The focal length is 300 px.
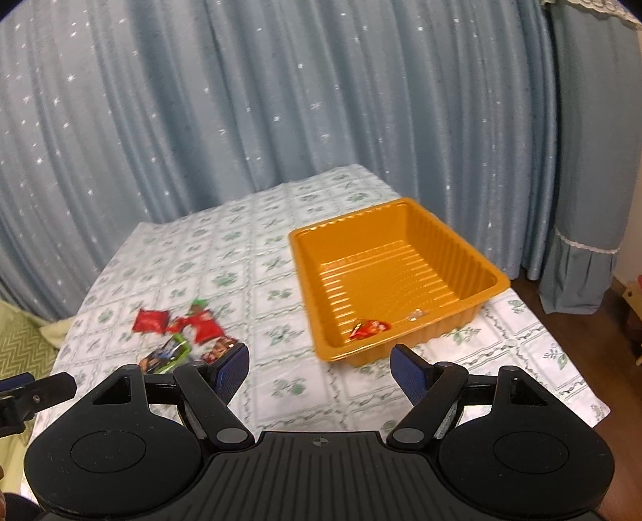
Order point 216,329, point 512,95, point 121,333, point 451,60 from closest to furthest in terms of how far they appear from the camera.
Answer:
point 216,329 < point 121,333 < point 451,60 < point 512,95

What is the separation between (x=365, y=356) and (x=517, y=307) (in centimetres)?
20.7

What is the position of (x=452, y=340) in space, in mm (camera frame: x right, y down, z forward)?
(149, 89, 310)

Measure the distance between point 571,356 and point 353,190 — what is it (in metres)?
1.167

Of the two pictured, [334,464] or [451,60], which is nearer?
[334,464]

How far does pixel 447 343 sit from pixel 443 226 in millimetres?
165

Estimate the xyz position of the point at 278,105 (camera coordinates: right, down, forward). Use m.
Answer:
(-0.133, -0.488, 0.853)

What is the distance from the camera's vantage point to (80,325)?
1.693 ft

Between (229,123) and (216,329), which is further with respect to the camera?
(229,123)

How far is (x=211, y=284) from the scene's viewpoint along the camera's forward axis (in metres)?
0.529

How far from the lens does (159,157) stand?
837 mm

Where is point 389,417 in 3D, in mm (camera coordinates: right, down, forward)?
(67, 150, 256)

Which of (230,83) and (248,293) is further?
(230,83)

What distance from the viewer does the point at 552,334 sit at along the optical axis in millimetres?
1030

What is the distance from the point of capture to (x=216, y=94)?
74.2cm

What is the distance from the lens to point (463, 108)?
933 millimetres

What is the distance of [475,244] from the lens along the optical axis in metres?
1.300

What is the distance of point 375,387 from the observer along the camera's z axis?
0.946 ft

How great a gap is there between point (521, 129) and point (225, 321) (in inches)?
49.26

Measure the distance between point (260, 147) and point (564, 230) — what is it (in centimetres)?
123.3

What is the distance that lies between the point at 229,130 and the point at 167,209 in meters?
0.348

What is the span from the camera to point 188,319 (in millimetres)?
427

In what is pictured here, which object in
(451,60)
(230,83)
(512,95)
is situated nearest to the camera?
(230,83)
